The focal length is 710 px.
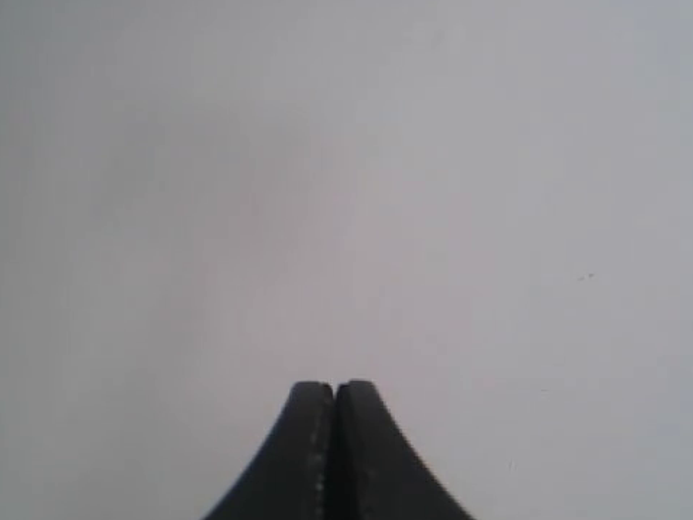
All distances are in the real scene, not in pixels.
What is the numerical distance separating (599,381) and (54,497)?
1.978 feet

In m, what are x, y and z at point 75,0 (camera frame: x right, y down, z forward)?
(-0.312, -0.299, 0.812)

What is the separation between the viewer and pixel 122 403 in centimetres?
79.7

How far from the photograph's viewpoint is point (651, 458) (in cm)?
62.4

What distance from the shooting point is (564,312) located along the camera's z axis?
0.651 metres

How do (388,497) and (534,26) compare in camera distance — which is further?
(534,26)

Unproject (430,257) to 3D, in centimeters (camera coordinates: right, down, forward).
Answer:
(8.1, -0.3, 69.2)

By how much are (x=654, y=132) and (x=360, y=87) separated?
27.5 cm

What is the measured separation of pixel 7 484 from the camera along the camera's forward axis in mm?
834

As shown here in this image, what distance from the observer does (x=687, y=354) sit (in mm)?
620

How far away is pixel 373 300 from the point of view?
2.330ft

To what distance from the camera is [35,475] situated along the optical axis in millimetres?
826

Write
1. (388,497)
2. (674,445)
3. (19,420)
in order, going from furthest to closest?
(19,420) > (674,445) > (388,497)

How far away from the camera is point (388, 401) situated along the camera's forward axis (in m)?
0.701

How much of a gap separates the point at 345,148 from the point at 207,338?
9.92 inches

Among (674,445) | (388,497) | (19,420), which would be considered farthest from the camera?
(19,420)

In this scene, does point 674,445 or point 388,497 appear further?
point 674,445

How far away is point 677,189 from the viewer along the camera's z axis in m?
0.624

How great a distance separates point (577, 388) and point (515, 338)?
6.8cm

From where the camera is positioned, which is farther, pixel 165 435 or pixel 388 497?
pixel 165 435

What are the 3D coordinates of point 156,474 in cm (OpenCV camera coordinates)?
(-20.5, 23.2, 78.1)

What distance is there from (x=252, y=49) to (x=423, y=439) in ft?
1.423

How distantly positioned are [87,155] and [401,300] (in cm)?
40.5
